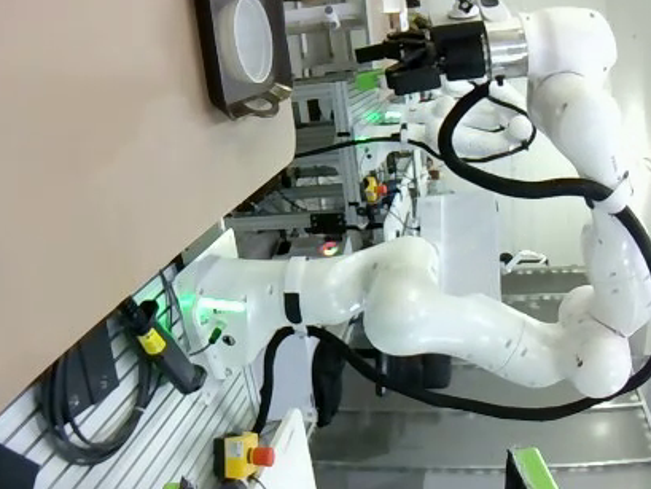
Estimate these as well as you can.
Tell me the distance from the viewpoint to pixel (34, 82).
46.5 cm
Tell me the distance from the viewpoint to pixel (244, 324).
85.7 cm
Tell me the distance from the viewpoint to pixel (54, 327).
48.9 cm
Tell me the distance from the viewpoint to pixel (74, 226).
54.3 cm
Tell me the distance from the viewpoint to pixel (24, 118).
45.5 cm
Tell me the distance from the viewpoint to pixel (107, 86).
59.5 cm
